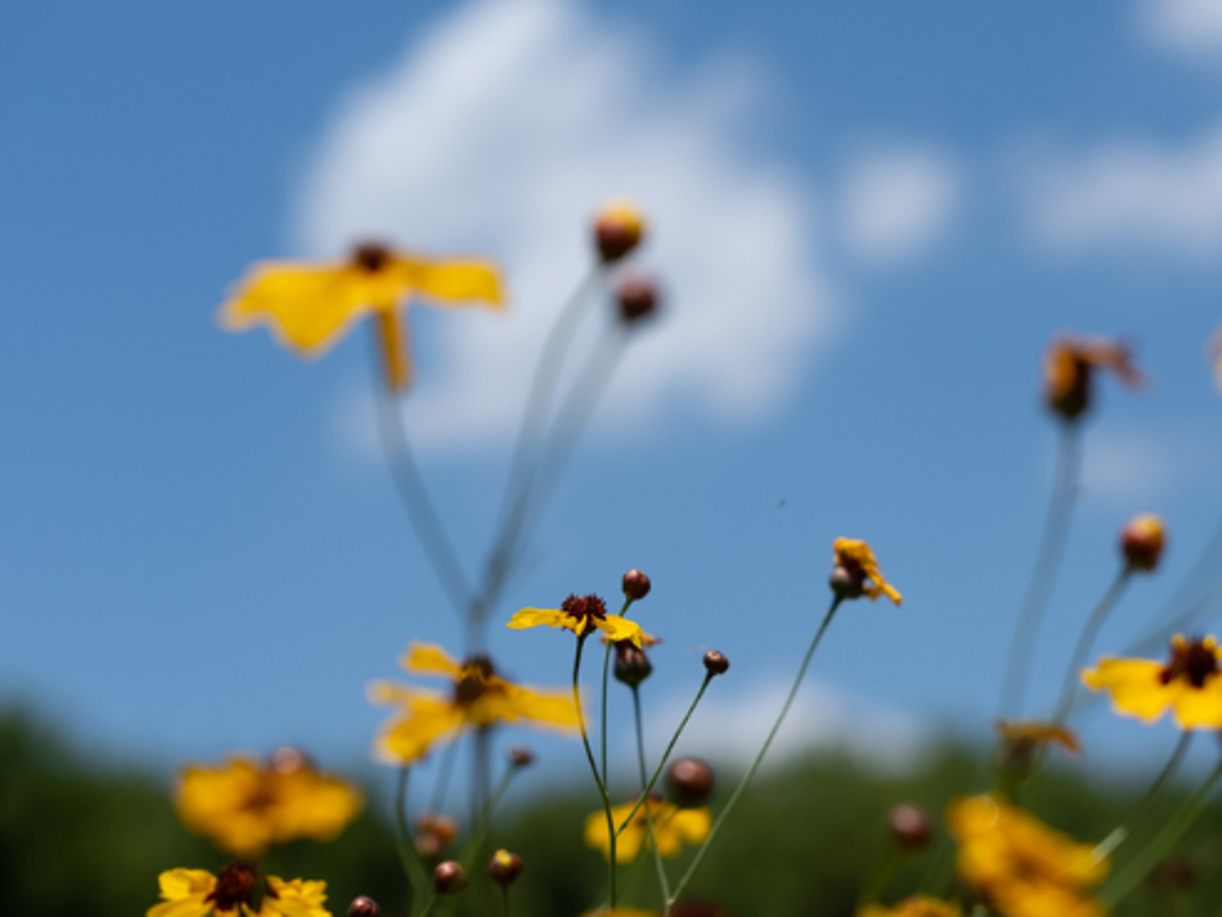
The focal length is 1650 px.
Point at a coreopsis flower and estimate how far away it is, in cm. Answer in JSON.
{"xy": [356, 296], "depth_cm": 19.0}
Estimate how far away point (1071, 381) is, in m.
0.227
